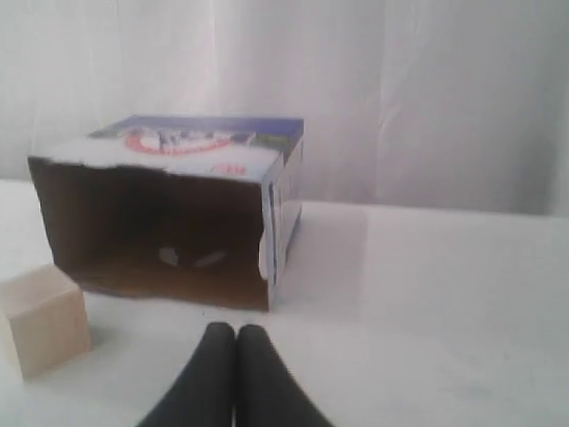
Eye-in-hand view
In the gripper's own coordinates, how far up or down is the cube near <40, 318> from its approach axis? Down: 14.2 centimetres.
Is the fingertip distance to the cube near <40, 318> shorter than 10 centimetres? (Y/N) N.
